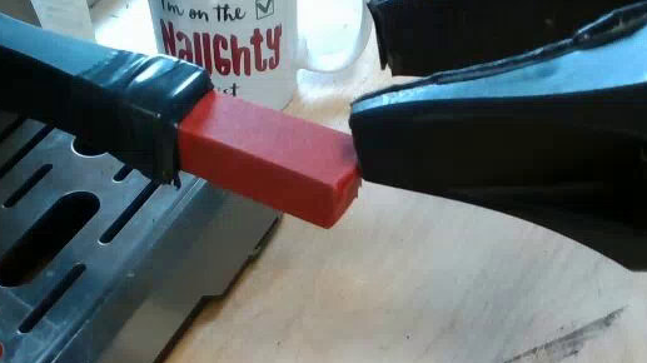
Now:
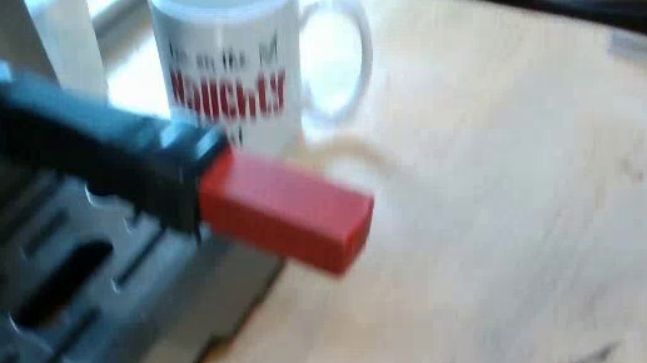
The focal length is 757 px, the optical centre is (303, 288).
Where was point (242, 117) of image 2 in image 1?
[236, 72]
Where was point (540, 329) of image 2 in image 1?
[542, 295]
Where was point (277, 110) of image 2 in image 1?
[272, 67]
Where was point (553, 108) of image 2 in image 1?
hidden
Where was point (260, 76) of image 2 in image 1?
[256, 31]
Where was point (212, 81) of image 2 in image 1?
[205, 34]
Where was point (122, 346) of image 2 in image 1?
[107, 303]
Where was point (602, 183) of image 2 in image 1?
hidden
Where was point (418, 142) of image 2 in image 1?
hidden
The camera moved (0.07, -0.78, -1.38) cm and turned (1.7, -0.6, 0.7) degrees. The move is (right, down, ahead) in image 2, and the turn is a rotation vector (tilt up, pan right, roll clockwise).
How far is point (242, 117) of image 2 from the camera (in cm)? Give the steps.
Same point in image 1: (236, 72)
Lens distortion: small
With the camera's turn undone = (236, 72) rotated by (-1.7, 0.6, -0.7) degrees = (242, 97)
Disparity in y = 97 − 117 = -20 px
Pixels from centre = 97 − 288 = -191 px
Depth = (focal length × move down − pixels from centre × move ahead) / disparity = (757 × (-0.78) − (-191) × (-1.38)) / (-20) = (-590.46 − 263.58) / (-20) = -854.04 / (-20) = 42.7 cm
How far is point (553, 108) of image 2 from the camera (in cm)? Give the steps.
Same point in image 1: hidden, so can't triangulate
Depth ≈ 49.2 cm
